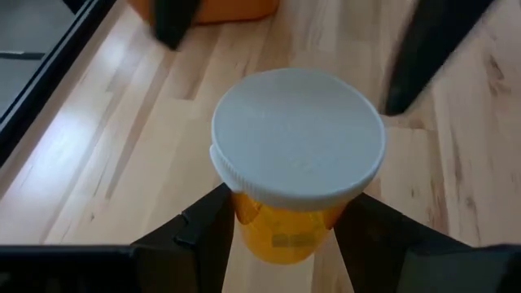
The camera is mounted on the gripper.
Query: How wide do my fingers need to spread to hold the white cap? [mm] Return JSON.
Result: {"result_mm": 42}
